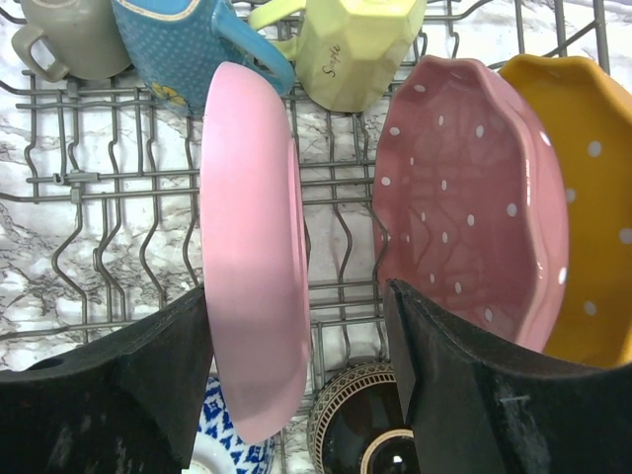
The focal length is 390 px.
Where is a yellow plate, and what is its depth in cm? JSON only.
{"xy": [583, 108], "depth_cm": 18.7}
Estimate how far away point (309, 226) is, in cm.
32.5
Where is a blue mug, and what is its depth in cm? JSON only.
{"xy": [179, 39], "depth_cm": 21.8}
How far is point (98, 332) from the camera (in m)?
0.304
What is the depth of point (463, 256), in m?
0.214
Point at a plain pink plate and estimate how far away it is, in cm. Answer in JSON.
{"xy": [251, 204], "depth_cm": 13.3}
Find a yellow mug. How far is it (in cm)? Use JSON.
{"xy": [350, 48], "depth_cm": 23.5}
